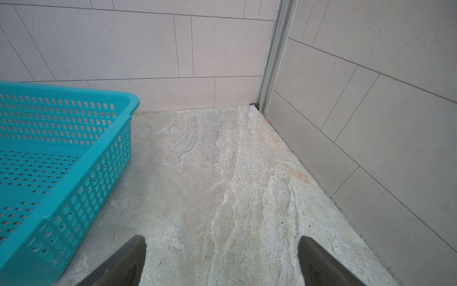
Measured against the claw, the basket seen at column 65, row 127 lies left.
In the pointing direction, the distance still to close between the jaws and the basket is 0.219 m.
